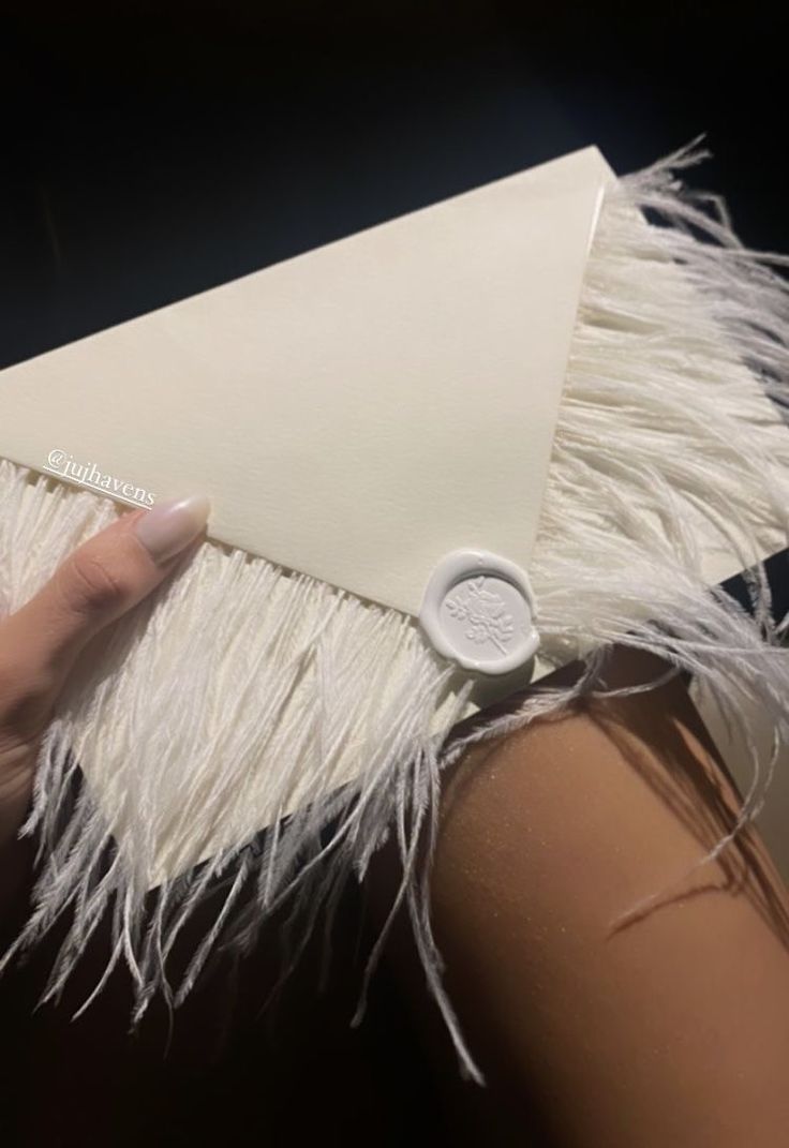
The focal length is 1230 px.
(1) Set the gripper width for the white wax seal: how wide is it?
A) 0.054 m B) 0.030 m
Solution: B
